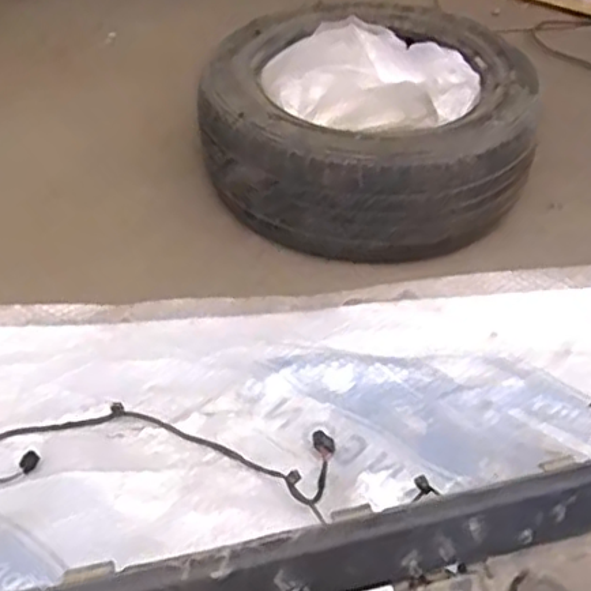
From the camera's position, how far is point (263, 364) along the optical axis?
112.9 centimetres

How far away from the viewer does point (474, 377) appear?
111.7 cm

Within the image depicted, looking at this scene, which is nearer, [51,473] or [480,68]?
[51,473]

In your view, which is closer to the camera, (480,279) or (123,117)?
(480,279)

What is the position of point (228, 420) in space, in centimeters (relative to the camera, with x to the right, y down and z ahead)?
(-9.0, 16.7, 106.1)

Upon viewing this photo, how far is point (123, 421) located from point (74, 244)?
1.692 ft

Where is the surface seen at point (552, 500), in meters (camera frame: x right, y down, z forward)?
(0.123, 0.098, 0.375)

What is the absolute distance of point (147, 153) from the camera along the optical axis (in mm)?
1503

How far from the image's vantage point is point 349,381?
1111 millimetres

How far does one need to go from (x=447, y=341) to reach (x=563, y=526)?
31.30 inches

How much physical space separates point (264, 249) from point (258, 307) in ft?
0.519

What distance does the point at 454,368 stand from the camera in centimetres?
113.3

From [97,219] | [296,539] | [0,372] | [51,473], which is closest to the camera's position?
[296,539]

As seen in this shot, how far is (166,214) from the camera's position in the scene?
56.62 inches

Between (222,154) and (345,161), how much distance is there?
0.771ft

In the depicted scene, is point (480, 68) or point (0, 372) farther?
point (480, 68)

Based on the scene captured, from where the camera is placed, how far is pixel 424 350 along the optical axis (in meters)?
1.155

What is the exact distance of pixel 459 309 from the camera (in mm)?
1197

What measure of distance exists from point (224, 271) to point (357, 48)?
0.454m

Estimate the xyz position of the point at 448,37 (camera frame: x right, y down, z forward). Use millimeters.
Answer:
(290, -488, 1454)

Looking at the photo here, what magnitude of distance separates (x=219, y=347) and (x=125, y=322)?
0.516 ft

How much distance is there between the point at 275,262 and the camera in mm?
1334

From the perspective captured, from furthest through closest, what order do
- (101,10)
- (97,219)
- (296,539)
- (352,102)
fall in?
(101,10) → (97,219) → (352,102) → (296,539)
